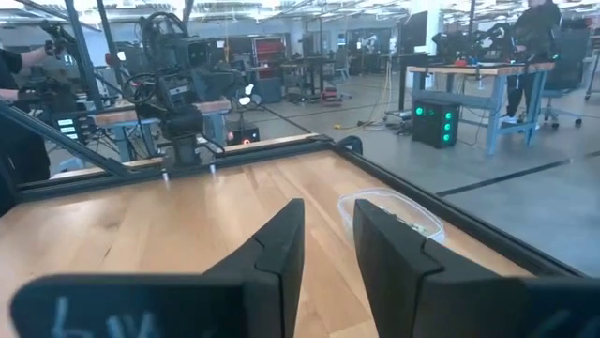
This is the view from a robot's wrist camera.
Compute the depth of point 564,86 in camera coordinates.
(a) 0.8 metres
(b) 3.6 metres
(c) 1.7 metres
(d) 7.8 metres
b
For this image, determine the depth of point 261,121.
(a) 8.2 metres
(b) 4.8 metres
b
How far away from the viewer does point 1,115 sit?
(a) 0.4 metres
(b) 0.9 metres
(c) 0.6 metres
c
So how far away from us is point 310,253 in this picture?
(a) 3.3 metres
(b) 0.8 metres
(c) 1.6 metres
(d) 0.4 metres
d
